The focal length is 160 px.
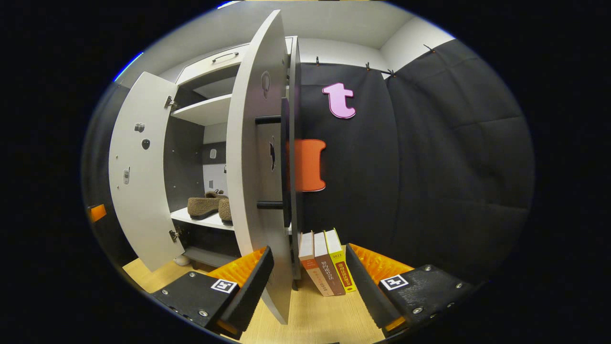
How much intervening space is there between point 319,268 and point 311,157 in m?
0.620

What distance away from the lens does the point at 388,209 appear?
2.720 ft

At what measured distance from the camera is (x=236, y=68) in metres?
0.412

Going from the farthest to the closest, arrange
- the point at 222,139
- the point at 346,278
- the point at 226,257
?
the point at 222,139
the point at 226,257
the point at 346,278

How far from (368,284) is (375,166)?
2.805 feet

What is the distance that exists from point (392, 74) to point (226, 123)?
125.5 cm

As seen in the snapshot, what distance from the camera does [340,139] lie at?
32.64 inches

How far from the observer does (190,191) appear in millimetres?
573

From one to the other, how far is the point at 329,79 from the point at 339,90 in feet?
0.403

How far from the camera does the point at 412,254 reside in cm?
74.8

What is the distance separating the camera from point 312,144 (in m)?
0.819

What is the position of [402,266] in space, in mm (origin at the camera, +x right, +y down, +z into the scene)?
(74, 79, 79)

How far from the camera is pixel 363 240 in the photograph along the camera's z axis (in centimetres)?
84.6

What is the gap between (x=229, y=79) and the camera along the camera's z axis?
0.482 metres

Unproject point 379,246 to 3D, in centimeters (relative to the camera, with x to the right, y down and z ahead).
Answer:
(49.5, 53.9, 84.2)

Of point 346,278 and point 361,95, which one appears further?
point 361,95

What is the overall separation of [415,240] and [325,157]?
0.877 metres

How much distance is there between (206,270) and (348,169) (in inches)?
38.21

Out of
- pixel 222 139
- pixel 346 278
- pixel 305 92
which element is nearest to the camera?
pixel 346 278

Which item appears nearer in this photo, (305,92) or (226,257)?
(226,257)

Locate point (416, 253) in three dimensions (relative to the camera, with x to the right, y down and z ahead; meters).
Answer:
(0.792, 0.634, 0.734)

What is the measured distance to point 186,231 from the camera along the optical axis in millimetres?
489

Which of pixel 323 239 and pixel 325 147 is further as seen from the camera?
pixel 325 147
